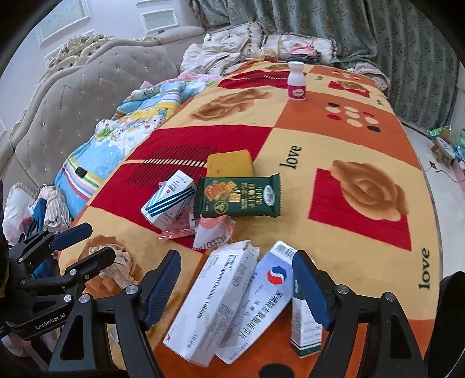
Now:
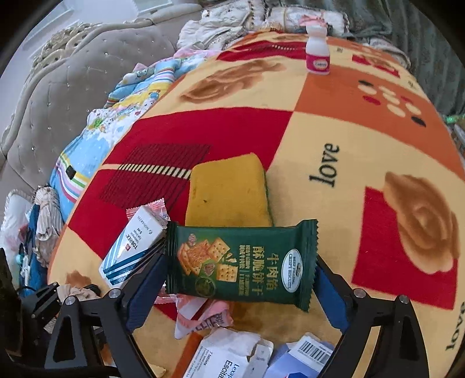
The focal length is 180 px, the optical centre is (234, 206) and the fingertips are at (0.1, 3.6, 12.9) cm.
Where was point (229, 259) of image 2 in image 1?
[236, 190]
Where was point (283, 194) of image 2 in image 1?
[263, 173]
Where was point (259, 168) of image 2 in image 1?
[249, 157]
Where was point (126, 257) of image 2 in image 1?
[166, 197]
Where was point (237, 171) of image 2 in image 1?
[237, 156]
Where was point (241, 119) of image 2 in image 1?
[237, 132]
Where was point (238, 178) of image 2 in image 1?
[237, 160]
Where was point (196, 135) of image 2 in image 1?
[206, 141]
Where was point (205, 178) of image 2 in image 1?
[217, 160]
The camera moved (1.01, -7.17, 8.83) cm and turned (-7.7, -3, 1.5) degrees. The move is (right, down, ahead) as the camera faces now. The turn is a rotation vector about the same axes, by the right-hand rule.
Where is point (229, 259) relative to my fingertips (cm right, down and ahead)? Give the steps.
In image 1: (236, 190)
Lens distortion: small
Corrected for the turn = (236, 190) rotated by (7.7, 3, -1.5) degrees = (245, 165)
Disparity in y = 165 - 259 = -94 px
Pixels from centre = 165 - 206 = -41 px
Depth = (focal length * move down - pixels from centre * move ahead) / disparity = (180 * (-7.17) - (-41) * 8.83) / (-94) = (-1290.6 - (-362.03)) / (-94) = -928.57 / (-94) = 9.9 cm
Right of the camera = (x - centre x) * depth / focal length = (229 - 234) * 9.9 / 180 = -0.3 cm
Down from the camera = (y - centre y) * depth / focal length = (259 - 206) * 9.9 / 180 = 2.9 cm
From the fingertips = (right, down, depth) - fingertips = (-0.3, 2.9, 9.9) - (0.1, 3.6, 12.9) = (-0.4, -0.7, -3.0) cm
Would closing now pinch that exact spot? maybe
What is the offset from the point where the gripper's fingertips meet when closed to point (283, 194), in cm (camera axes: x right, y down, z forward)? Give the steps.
In image 1: (263, 173)
Lens distortion: small
Corrected for the turn = (263, 173) rotated by (7.7, 3, -1.5) degrees = (273, 146)
Disparity in y = 146 - 194 = -48 px
Pixels from centre = 146 - 206 = -60 px
Depth = (focal length * move down - pixels from centre * move ahead) / disparity = (180 * (-7.17) - (-60) * 8.83) / (-48) = (-1290.6 - (-529.8)) / (-48) = -760.8 / (-48) = 15.8 cm
Right of the camera ≈ 4.5 cm
Down from the camera ≈ -1.1 cm
From the fingertips = (right, down, depth) - fingertips = (4.5, -1.1, 15.8) - (0.1, 3.6, 12.9) = (4.4, -4.7, 2.9) cm
Would closing now pinch that exact spot? no
